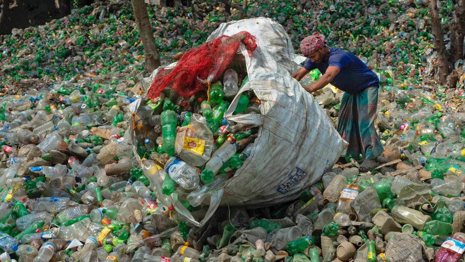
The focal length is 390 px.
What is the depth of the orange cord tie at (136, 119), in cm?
330.9
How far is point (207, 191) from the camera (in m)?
2.91
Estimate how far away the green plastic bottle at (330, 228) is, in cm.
276.4
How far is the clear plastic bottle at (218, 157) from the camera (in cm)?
287.7
